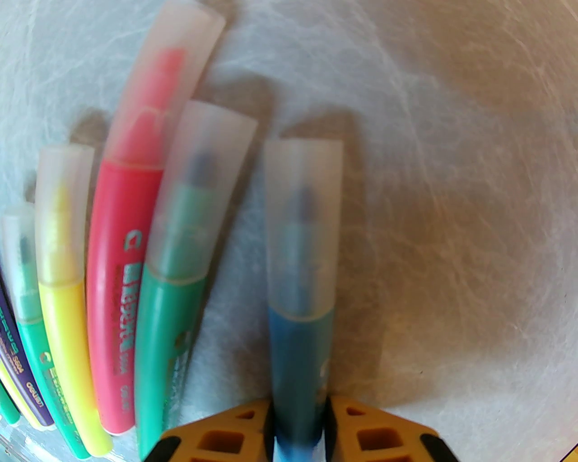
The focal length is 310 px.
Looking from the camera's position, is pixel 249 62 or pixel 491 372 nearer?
pixel 249 62

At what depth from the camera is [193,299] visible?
0.066 metres

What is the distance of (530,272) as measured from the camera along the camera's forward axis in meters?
0.074

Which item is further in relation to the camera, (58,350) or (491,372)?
(491,372)

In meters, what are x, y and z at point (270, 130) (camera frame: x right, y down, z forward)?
(-0.004, -0.025, 0.061)

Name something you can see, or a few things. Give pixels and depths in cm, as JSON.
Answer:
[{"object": "blue pen", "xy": [298, 361], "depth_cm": 7.1}]

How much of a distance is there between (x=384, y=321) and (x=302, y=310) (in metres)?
0.026

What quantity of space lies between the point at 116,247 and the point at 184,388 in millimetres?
53

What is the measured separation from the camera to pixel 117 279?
6.0 cm

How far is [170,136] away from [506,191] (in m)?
0.085

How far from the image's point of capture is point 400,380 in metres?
0.085

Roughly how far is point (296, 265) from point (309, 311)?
0.011 meters

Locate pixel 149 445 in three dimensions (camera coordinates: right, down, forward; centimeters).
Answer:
(-5.1, 7.1, 8.1)

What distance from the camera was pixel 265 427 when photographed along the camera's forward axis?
0.070 metres

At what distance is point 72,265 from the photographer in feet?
0.210

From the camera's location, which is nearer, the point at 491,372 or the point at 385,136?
the point at 385,136

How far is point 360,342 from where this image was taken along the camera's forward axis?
79mm

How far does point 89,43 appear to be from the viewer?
1.95 inches
